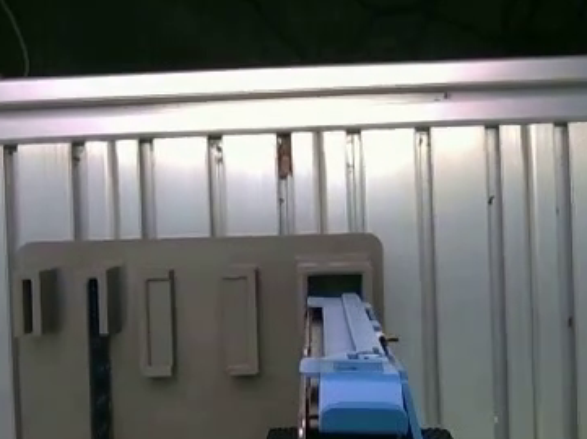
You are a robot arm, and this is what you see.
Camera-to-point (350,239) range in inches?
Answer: 14.4 inches
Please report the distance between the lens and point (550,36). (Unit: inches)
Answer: 46.6 inches
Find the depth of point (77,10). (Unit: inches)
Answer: 47.8 inches
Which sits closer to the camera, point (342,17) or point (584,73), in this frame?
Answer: Point (584,73)
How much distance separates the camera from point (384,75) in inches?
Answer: 14.5 inches
